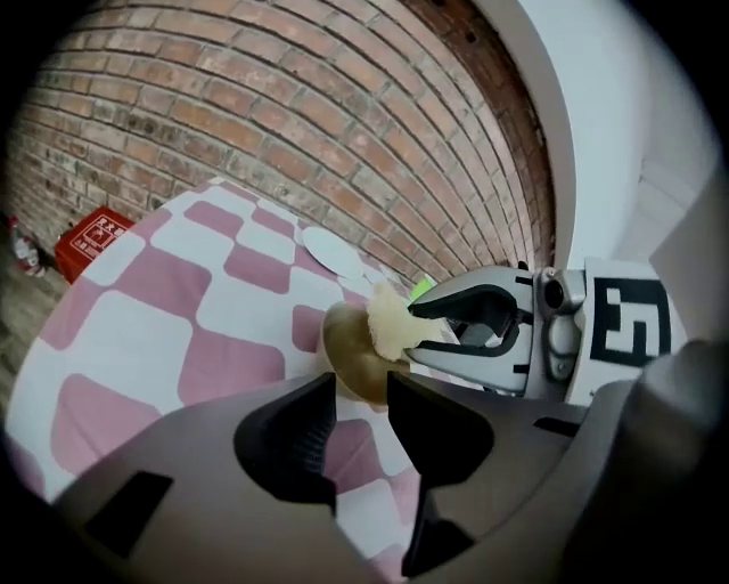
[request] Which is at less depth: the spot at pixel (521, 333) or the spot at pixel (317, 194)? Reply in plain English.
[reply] Out of the spot at pixel (521, 333) and the spot at pixel (317, 194), closest to the camera is the spot at pixel (521, 333).
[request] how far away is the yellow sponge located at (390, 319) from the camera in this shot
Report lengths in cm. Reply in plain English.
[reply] From the viewpoint of this photo, the yellow sponge located at (390, 319) is 14.0 cm away.
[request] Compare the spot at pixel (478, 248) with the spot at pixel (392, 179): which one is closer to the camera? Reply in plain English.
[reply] Comparing how far the spot at pixel (478, 248) and the spot at pixel (392, 179) are from the camera, the nearer is the spot at pixel (392, 179).
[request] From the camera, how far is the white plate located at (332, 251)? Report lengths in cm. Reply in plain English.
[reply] The white plate located at (332, 251) lies at roughly 37.0 cm from the camera.
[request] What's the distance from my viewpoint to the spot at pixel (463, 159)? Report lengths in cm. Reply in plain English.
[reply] Looking through the camera, the spot at pixel (463, 159) is about 35.8 cm away.
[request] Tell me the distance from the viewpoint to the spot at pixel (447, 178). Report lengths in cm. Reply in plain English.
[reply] The range from the camera to the spot at pixel (447, 178) is 39.3 cm.
